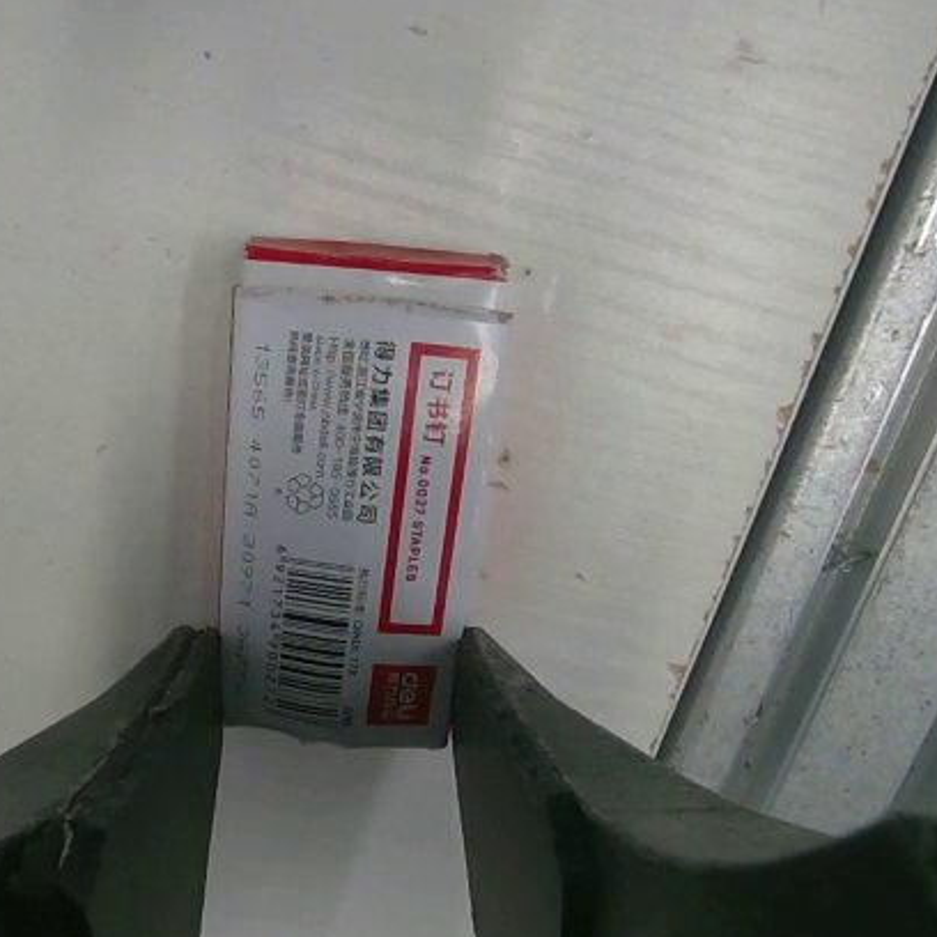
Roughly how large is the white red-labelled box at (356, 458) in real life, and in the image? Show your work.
True size: about 7.5 cm
Edges: (329, 737), (378, 244)
Size in pixels = sqrt((378 - 329)^2 + (737 - 244)^2) = 495 px
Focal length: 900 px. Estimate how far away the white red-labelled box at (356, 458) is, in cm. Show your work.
Depth = focal length * true size / size in pixels = 900 * 7.5 / 495 = 13.6 cm
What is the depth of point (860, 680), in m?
0.153
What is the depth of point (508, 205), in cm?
13.3
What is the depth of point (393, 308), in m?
0.126
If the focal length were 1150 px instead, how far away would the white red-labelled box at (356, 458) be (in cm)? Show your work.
Depth = focal length * true size / size in pixels = 1150 * 7.5 / 495 = 17.4 cm
